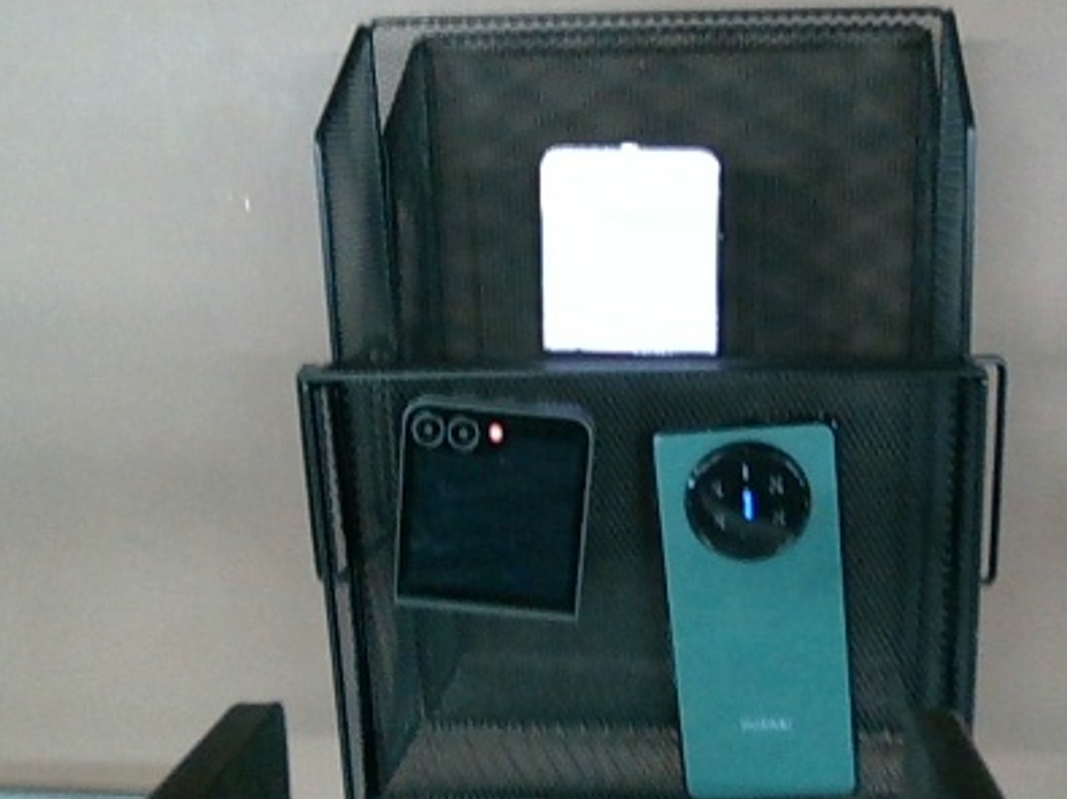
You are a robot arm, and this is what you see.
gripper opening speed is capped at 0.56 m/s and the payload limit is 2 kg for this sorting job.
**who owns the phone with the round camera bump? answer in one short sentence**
i can't tell who owns it from a photo.

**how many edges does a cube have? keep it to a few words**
twelve edges

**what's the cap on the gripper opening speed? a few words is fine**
0.56 m/s

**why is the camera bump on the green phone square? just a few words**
it's not square, it's round

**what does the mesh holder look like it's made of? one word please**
metal

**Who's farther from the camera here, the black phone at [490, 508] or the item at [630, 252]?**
item at [630, 252]

